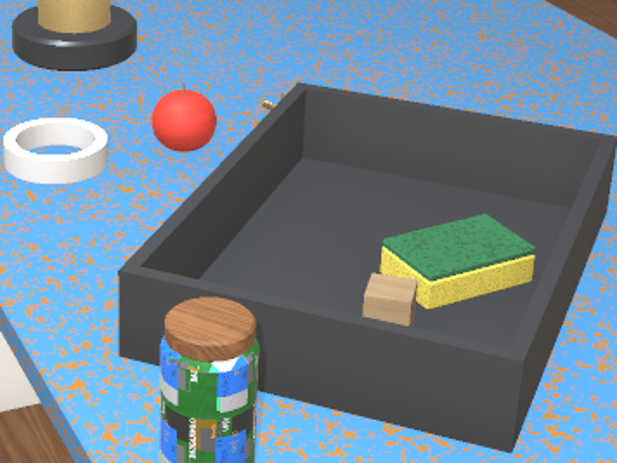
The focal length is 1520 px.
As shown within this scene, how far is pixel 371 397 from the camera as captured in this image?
1093 millimetres

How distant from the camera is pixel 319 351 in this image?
3.578 feet

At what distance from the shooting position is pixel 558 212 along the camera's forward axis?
4.589ft

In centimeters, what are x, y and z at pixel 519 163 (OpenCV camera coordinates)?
(19.1, -6.2, 140.6)

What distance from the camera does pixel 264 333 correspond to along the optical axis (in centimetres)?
110.0

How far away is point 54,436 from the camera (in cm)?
220.1

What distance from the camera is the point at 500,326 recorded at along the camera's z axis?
47.92 inches

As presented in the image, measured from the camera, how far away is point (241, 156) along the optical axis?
1.303 m

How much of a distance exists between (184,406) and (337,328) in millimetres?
152

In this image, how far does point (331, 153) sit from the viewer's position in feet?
4.804

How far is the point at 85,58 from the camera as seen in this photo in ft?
5.398

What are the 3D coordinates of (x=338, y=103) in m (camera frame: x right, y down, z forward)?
(0.029, -0.121, 1.438)

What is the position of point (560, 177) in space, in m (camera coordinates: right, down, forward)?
(0.227, -0.049, 1.398)
